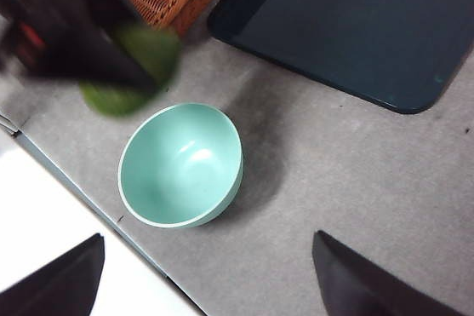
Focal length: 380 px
[INFO] the teal bowl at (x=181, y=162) left/right from fingers: left: 28 millimetres
[INFO] gripper advance needed to reach the teal bowl: 264 millimetres
